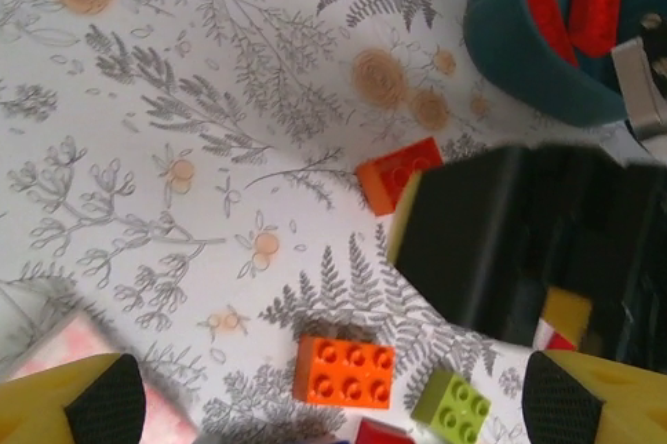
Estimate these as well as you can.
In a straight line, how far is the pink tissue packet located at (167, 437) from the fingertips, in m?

Estimated at 0.160 m.

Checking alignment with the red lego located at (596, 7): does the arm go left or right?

Right, no doubt.

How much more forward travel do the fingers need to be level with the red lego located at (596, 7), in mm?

About 361 mm, forward only.

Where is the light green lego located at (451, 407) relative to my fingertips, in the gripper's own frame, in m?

Move the gripper 0.068 m to the right, 0.168 m down and 0.140 m forward.

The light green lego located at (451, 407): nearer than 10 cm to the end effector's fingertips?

no

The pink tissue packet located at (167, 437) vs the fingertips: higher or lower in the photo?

The pink tissue packet located at (167, 437) is lower in the photo.

